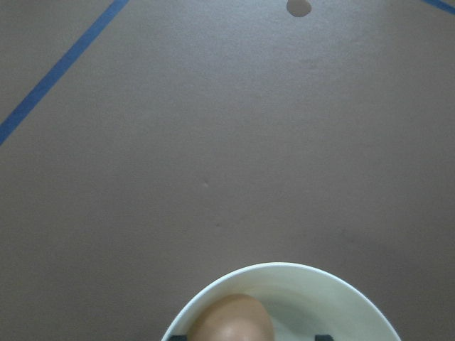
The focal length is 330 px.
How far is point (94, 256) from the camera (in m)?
0.20
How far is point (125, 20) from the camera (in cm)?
26.6
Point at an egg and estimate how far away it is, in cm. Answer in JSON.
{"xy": [237, 317], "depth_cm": 15.9}
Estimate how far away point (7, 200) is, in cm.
20.4
